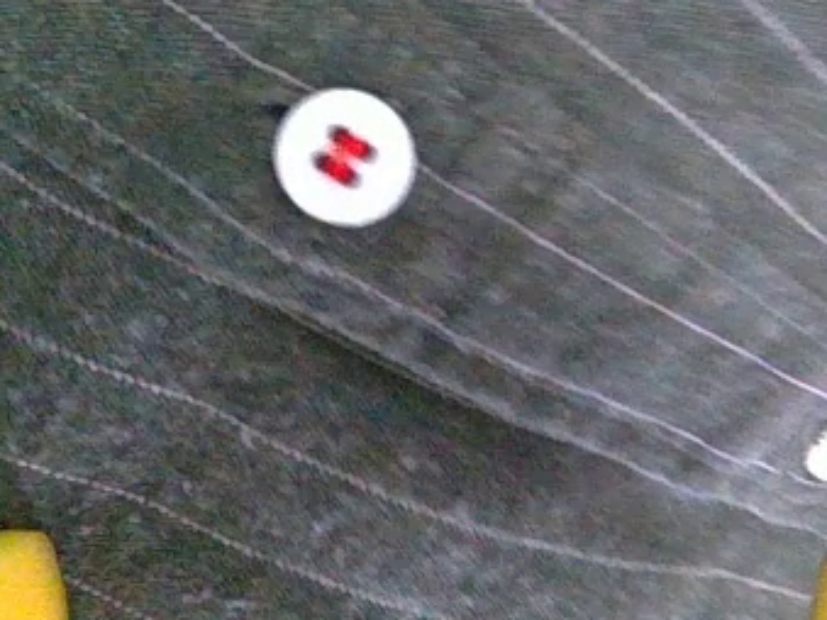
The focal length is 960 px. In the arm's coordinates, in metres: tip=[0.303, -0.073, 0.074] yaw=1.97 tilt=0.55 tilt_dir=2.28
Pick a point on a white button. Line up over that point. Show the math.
White button: pixel (345, 164)
Spot straight below the gripper: (388, 530)
Offset right in the image ~ -0.004 m
Offset up in the image ~ 0.041 m
Image right, in the arm's axes = (cos(yaw), sin(yaw)) = (cos(1.97), sin(1.97)) = (-0.389, 0.921)
Image up, in the arm's axes = (-sin(yaw), cos(yaw)) = (-0.921, -0.389)
Move = offset right * image right + offset up * image up = -0.004 * (-0.389, 0.921) + 0.041 * (-0.921, -0.389) = (-0.036, -0.020) m
Target = tip + move = (0.303, -0.073) + (-0.036, -0.020) = (0.267, -0.093) m
Length of the move = sqrt((-0.036)**2 + (-0.020)**2) = 0.041 m
Lined up already (within 0.02 m)? 0.041 >= 0.02, so no
